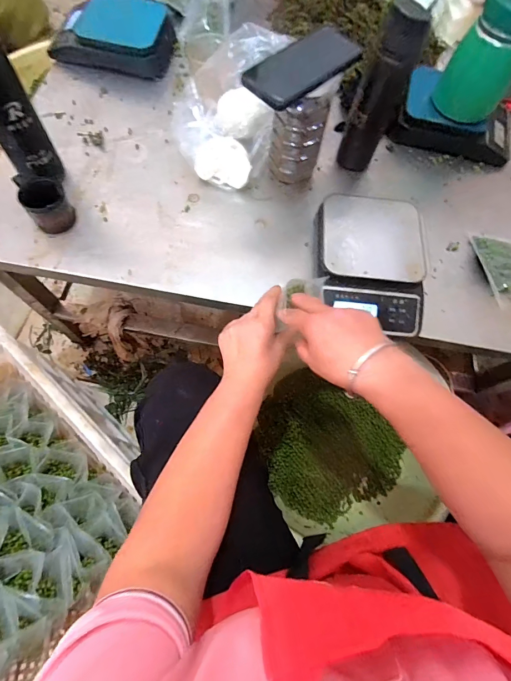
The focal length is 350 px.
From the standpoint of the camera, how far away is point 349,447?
0.67m

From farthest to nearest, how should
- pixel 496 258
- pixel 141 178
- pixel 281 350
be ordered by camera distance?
pixel 141 178 → pixel 496 258 → pixel 281 350

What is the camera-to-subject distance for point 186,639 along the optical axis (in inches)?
10.13

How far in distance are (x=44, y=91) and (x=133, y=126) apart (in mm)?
189

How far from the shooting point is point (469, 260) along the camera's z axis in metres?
0.56

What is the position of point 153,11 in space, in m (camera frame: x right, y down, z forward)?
(-0.205, -0.656, 0.707)

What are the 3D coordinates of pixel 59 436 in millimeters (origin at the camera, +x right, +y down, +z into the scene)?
(-334, 164, 603)

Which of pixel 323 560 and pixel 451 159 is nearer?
pixel 323 560

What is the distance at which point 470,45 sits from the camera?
0.55 meters

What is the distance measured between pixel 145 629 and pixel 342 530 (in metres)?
0.45

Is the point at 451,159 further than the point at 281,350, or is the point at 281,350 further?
the point at 451,159

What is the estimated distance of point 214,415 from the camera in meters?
0.39

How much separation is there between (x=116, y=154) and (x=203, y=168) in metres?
0.17

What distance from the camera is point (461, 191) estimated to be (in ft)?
2.06

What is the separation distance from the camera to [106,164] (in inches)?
23.99

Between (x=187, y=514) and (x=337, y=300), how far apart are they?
326 millimetres

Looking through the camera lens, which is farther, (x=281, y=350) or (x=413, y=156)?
(x=413, y=156)

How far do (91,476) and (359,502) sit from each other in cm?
46.8

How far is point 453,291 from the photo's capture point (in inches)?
21.48

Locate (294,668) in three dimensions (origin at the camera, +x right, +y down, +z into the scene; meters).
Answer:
(0.024, 0.201, 0.217)

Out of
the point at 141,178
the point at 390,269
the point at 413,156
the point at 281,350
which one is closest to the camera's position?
the point at 281,350

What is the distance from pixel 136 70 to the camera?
0.69 meters

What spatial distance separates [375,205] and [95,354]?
77.0 centimetres
